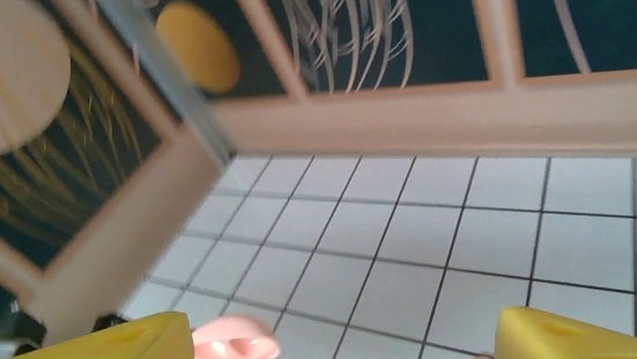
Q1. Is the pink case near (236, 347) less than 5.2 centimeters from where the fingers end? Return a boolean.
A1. false

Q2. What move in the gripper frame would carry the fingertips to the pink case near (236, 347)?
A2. left: 4.6 centimeters; down: 9.2 centimeters; forward: 7.8 centimeters

